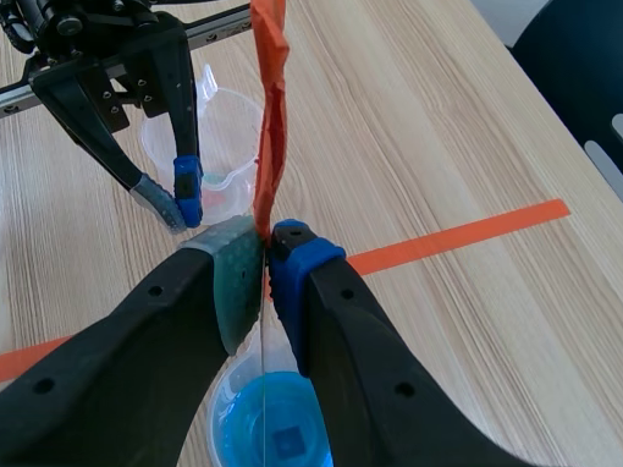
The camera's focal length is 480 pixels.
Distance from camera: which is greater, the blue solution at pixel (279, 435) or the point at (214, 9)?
The point at (214, 9) is further.
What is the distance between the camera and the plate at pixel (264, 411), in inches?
13.2 inches, roughly.
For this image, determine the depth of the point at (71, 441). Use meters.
That's 0.061 meters.
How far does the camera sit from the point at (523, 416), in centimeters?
It's about 36.9 centimeters away.
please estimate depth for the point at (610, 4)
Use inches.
It's 23.3 inches away.
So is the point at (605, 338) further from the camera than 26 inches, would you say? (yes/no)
no
